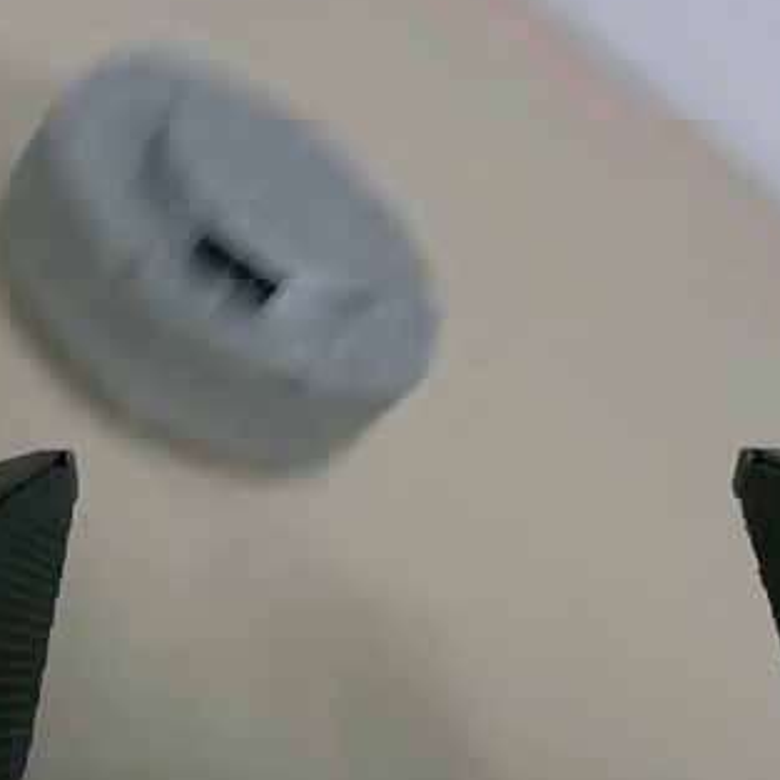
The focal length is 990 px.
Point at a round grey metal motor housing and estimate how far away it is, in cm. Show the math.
Location: (215, 267)
Edges: (54, 107), (369, 423)
Apparent size = sqrt((369 - 54)^2 + (423 - 107)^2) = 446 px
Real size ≈ 8.4 cm
Depth = focal length * real size / apparent size = 990 * 8.4 / 446 = 18.6 cm
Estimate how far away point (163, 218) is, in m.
0.178
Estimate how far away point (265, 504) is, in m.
0.194
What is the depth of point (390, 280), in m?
0.206
